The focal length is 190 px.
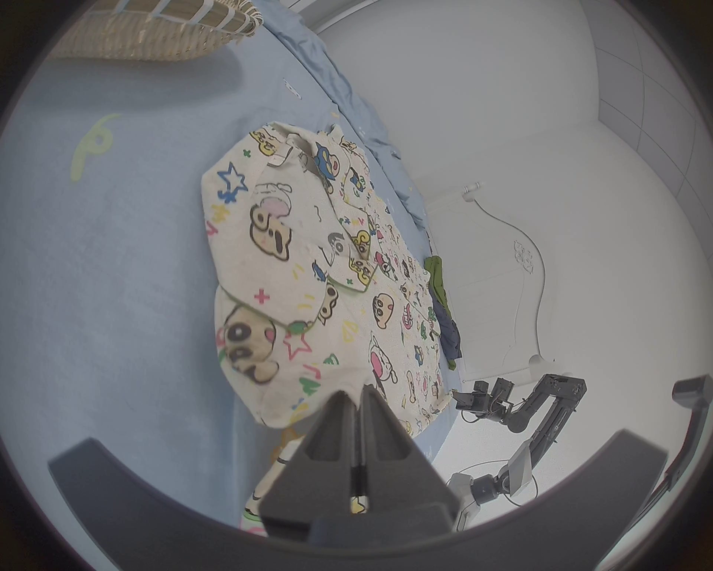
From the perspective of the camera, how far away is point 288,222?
0.147m

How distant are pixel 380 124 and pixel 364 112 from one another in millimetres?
186

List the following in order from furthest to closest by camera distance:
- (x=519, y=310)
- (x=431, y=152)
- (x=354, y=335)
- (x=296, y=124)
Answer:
(x=431, y=152) → (x=519, y=310) → (x=296, y=124) → (x=354, y=335)

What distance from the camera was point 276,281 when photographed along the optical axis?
11.0 centimetres

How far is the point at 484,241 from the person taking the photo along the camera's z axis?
108.4cm

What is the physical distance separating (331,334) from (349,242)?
126mm

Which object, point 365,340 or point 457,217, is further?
point 457,217

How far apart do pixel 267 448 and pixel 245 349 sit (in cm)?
6.0

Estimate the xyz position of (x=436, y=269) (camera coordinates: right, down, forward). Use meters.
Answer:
(0.334, -0.064, 0.763)

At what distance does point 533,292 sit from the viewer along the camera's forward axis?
824 mm

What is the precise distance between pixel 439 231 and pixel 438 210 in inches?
8.01

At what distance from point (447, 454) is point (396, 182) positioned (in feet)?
4.331

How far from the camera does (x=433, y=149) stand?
1489mm

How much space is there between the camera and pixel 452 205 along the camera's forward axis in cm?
132.0

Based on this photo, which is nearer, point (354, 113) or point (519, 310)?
point (354, 113)

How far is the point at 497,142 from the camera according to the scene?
1.308 metres

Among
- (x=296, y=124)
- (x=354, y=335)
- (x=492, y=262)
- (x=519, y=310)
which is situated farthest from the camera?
(x=492, y=262)

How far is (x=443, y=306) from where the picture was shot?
73.5 cm

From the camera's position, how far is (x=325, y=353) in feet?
0.486

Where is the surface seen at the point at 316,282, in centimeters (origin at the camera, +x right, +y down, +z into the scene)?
(-3.2, -0.2, 15.0)

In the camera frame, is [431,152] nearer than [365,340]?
No

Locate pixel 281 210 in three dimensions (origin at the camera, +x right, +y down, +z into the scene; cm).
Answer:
(-6.0, -5.9, 14.2)

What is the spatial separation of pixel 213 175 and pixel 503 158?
204.6cm
